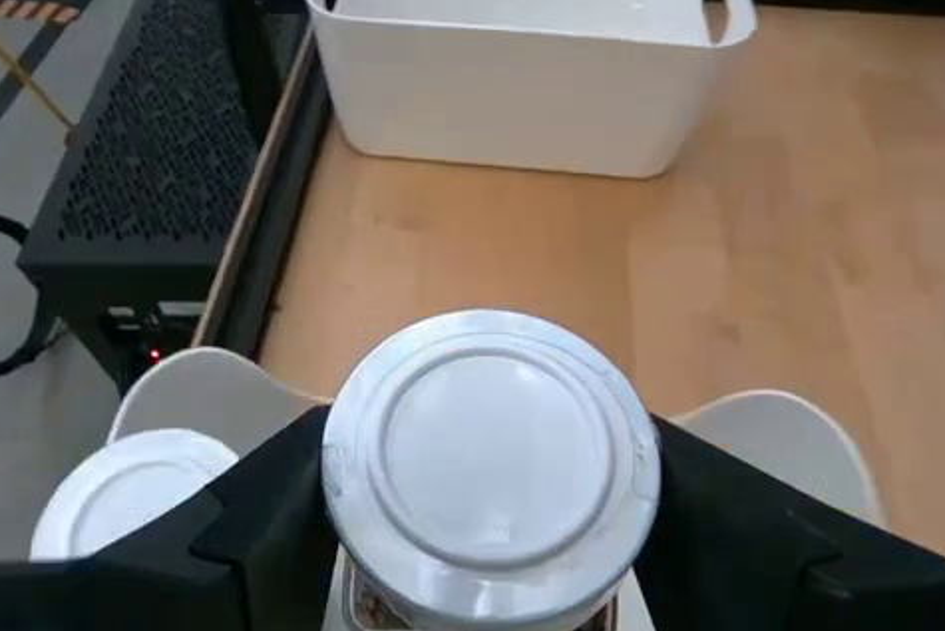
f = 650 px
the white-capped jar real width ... 4.4cm
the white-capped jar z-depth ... 8.2cm
